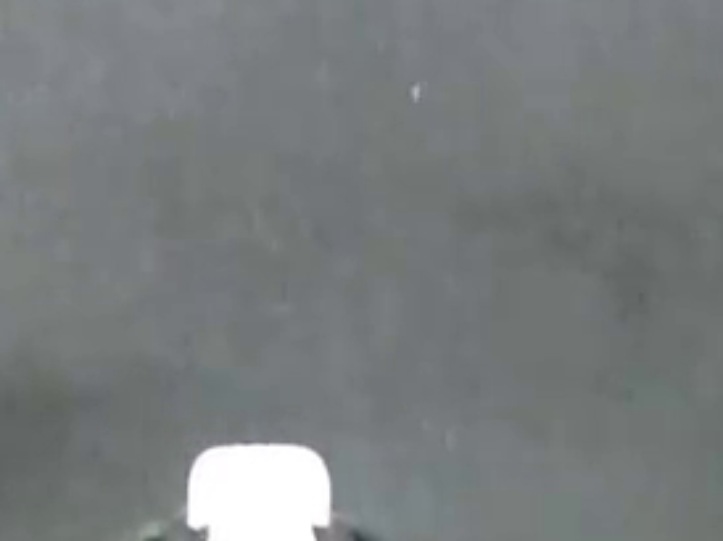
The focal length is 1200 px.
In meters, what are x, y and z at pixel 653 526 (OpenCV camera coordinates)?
(0.049, 0.043, 0.201)

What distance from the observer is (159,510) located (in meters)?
0.20

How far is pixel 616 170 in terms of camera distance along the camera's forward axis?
0.20 metres

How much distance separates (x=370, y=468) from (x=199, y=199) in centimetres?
5.3

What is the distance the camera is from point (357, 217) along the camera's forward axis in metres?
0.20

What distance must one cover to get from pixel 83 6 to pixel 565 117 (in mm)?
80

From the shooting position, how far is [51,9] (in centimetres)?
19.4

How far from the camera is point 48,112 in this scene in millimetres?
194

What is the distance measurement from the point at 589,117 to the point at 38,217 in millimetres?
92

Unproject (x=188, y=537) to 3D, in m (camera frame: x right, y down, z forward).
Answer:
(-0.018, 0.027, 0.120)

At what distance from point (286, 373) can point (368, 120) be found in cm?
4.4

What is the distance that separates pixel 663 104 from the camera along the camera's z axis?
20.2 centimetres

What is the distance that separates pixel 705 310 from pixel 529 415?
3.4cm

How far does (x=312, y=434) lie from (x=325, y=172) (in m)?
0.04

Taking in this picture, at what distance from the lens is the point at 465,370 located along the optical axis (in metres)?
0.20

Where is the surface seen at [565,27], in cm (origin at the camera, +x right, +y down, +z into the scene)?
(3.3, -4.0, 20.1)

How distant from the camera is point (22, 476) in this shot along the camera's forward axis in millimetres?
193

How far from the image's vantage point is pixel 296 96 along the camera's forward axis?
0.647ft
